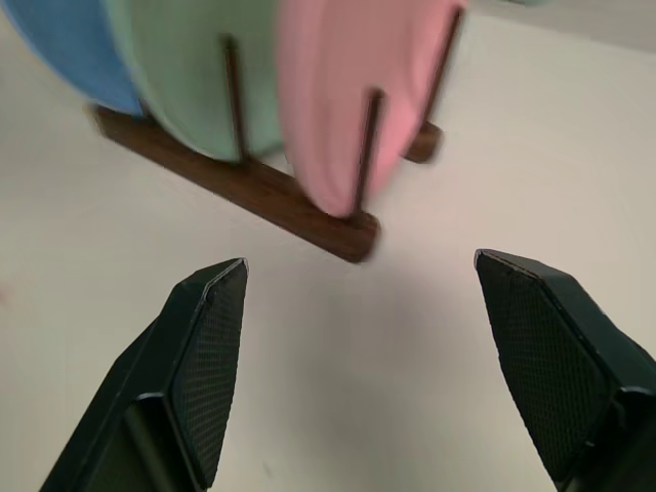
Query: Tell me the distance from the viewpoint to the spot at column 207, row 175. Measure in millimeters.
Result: 236 mm
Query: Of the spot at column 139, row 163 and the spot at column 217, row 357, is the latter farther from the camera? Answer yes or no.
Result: no
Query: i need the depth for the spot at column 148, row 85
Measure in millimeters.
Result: 170 mm
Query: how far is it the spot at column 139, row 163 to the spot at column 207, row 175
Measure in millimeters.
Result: 58 mm
